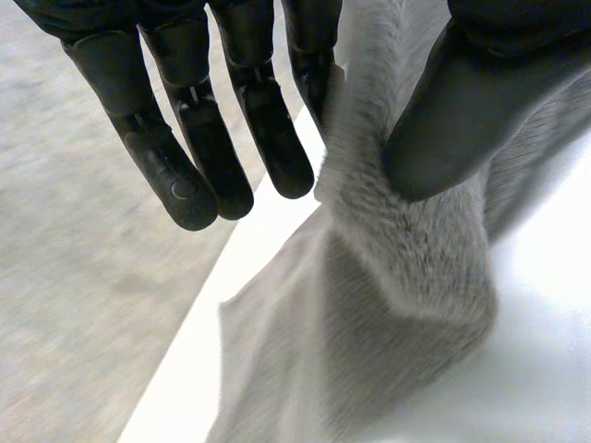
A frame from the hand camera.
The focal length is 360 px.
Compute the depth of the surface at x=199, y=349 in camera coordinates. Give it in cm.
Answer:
Approx. 47.7 cm.
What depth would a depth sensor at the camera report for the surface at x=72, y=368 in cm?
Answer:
Approx. 48.9 cm.
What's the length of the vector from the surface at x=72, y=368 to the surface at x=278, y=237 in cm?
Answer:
Approx. 33.3 cm.
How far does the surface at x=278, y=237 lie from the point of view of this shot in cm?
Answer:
Approx. 50.0 cm.
